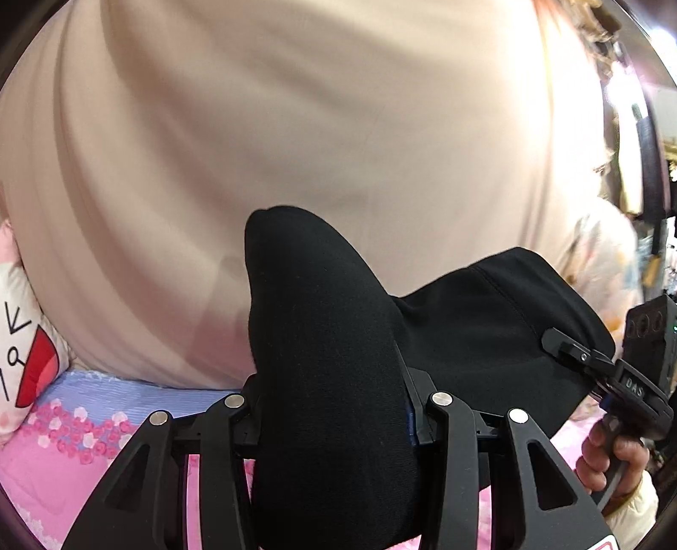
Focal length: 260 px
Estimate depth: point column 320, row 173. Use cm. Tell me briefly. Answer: Maybe 26.5 centimeters.
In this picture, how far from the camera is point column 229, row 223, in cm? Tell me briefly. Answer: Looks like 26.3 centimeters.
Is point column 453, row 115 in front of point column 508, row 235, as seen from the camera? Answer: Yes
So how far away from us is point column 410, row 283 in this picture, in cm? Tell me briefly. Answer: Depth: 36.6 centimeters.
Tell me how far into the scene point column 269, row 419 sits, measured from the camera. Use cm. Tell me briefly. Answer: I'd estimate 6.9 centimeters.
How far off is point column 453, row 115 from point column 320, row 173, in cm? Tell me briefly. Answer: 19.7 centimeters
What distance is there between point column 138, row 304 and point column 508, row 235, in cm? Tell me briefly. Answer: Somewhere around 62.4 centimeters.
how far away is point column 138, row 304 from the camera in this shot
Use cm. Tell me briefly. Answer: I'd estimate 29.0 centimeters.
